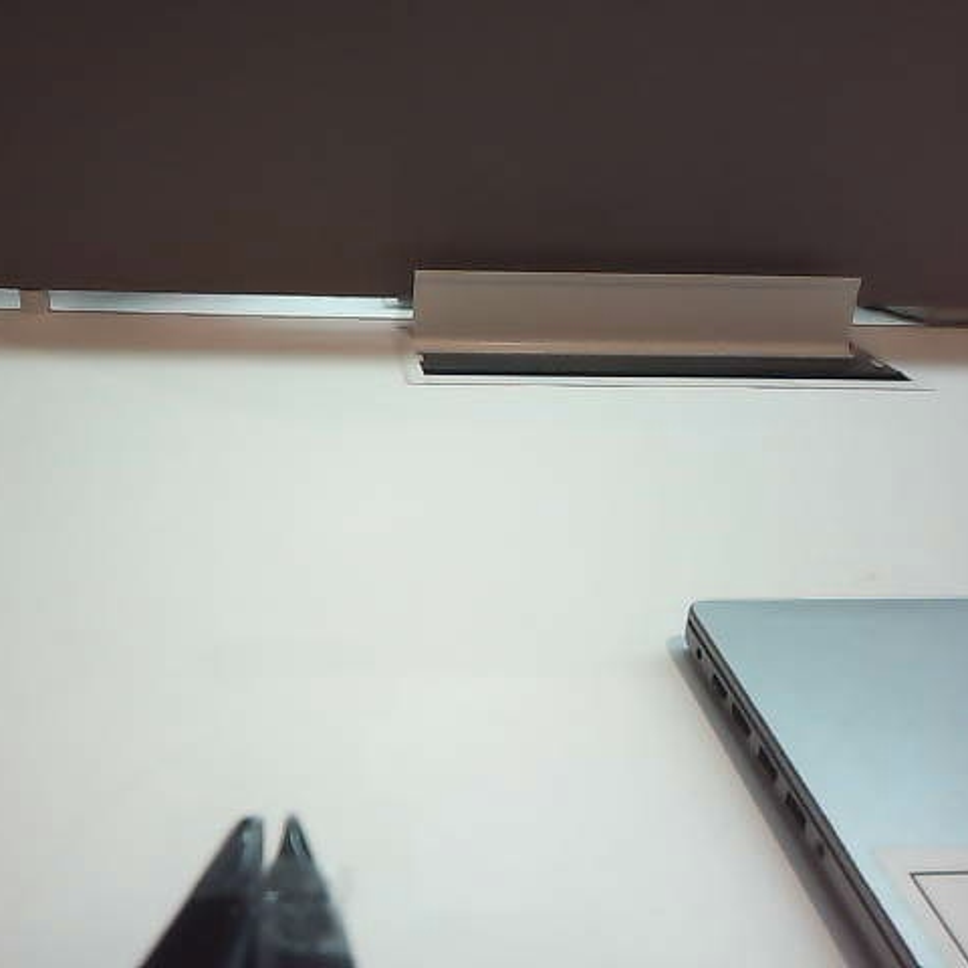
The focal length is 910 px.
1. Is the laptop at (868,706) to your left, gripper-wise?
No.
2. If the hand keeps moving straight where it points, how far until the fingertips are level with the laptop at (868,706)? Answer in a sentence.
The approach depth from the fingertips to the laptop at (868,706) is about 189 millimetres.
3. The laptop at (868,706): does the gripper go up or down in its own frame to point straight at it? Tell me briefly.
You'd move down.
